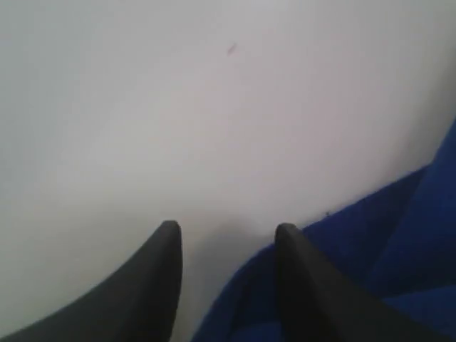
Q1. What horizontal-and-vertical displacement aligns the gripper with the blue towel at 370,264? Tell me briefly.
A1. Roughly 5.2 centimeters to the right and 0.9 centimeters down.

